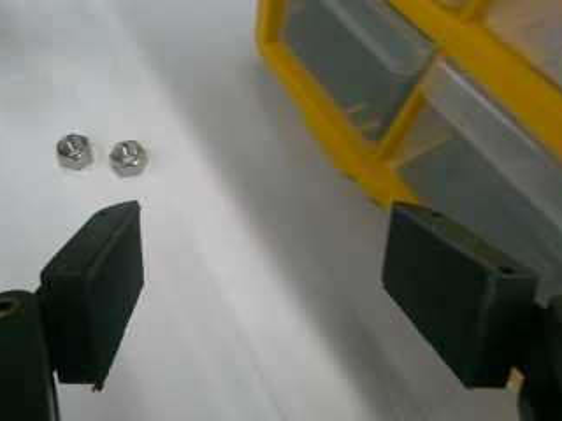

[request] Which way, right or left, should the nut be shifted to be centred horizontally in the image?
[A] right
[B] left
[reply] A
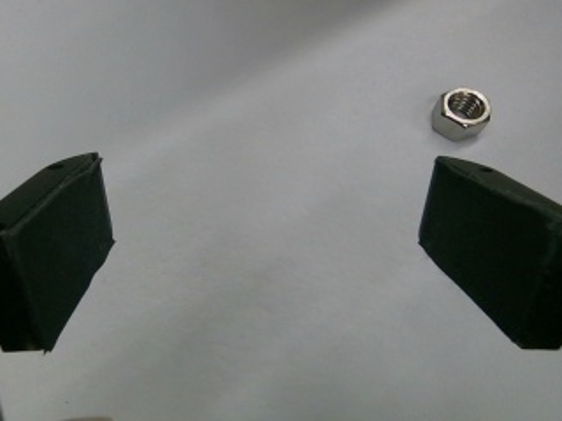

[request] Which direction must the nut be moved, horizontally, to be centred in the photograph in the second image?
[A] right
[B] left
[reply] B
